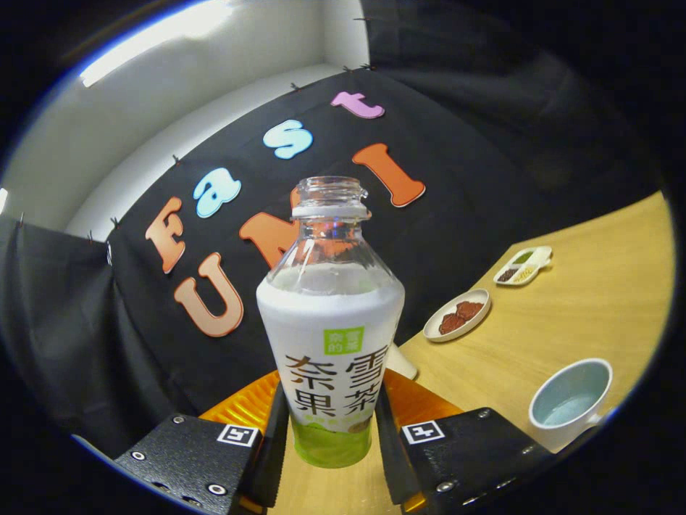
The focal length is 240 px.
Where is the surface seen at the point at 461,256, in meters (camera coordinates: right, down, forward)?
(0.388, -0.008, 0.713)

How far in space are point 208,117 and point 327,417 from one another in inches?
76.26

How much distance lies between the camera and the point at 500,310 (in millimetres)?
380

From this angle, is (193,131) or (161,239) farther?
(193,131)

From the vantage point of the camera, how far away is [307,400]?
86 mm

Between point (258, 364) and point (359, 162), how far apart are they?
874 millimetres

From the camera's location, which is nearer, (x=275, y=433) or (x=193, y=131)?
(x=275, y=433)

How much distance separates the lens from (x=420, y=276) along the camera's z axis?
0.70m

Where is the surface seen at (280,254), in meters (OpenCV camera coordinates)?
(-0.197, -0.013, 0.737)

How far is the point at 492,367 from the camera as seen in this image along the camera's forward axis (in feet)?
0.82

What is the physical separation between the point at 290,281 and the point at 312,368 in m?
0.04

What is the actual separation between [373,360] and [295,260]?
5.2 cm

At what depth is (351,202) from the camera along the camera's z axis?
87mm

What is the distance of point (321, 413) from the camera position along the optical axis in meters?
0.09

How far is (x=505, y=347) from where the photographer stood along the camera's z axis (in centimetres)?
26.9

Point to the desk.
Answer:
[557, 316]

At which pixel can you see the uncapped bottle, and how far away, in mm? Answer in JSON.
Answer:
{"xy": [330, 338], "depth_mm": 74}

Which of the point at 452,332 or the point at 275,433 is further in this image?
the point at 452,332

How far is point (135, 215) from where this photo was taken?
33.62 inches
